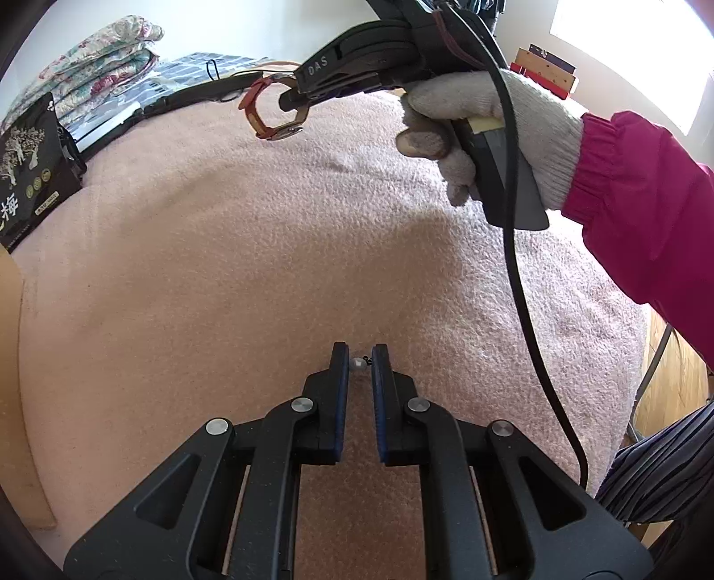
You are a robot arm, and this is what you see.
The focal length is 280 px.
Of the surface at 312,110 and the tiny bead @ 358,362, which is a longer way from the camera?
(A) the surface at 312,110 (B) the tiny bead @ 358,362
(A)
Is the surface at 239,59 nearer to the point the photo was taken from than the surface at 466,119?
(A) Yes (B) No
(B)
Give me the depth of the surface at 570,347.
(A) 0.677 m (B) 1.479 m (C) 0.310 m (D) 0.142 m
(D)
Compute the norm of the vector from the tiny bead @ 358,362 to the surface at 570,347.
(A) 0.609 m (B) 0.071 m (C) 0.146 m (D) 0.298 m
(C)
